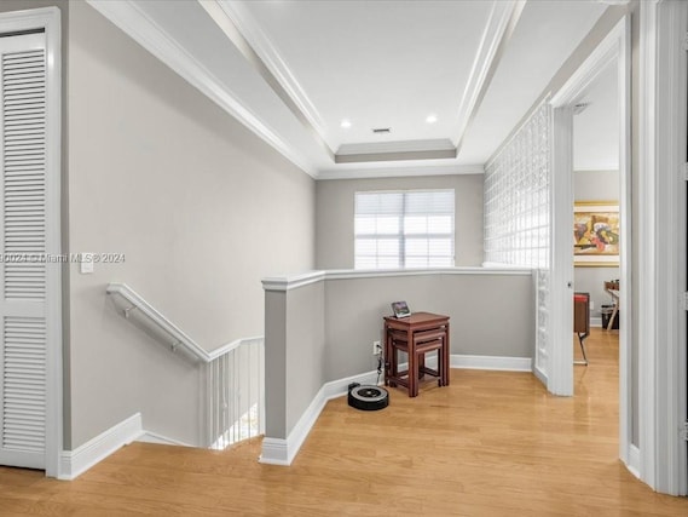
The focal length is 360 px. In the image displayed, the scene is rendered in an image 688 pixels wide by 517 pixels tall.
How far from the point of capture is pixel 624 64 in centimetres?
183

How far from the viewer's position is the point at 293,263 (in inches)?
205

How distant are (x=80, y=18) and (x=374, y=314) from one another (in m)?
2.70

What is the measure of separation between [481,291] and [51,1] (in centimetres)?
372

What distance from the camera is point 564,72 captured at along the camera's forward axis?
8.53 ft

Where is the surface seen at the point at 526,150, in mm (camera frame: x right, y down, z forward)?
(1841, -1083, 3541)

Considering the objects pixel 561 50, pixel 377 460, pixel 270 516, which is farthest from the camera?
pixel 561 50

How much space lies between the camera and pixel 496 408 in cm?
266

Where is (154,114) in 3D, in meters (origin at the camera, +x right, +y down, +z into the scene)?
(-1.27, -0.97, 2.47)

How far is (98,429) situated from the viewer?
205 cm

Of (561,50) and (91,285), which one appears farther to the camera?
(561,50)

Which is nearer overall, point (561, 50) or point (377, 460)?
point (377, 460)

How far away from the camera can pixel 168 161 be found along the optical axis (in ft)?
8.57

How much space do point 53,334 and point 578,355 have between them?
16.0 feet

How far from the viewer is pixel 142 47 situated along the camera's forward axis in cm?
233

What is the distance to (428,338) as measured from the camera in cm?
298

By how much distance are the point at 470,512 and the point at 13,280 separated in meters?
2.58

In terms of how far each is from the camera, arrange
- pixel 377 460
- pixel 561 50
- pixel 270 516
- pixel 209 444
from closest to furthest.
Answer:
pixel 270 516 < pixel 377 460 < pixel 561 50 < pixel 209 444

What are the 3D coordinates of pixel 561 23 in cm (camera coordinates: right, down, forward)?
(135, -145, 217)

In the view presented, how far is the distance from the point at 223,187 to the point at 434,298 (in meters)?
2.29

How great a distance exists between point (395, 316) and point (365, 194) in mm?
3476

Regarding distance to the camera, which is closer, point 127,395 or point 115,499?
point 115,499

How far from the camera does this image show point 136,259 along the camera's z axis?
2320mm
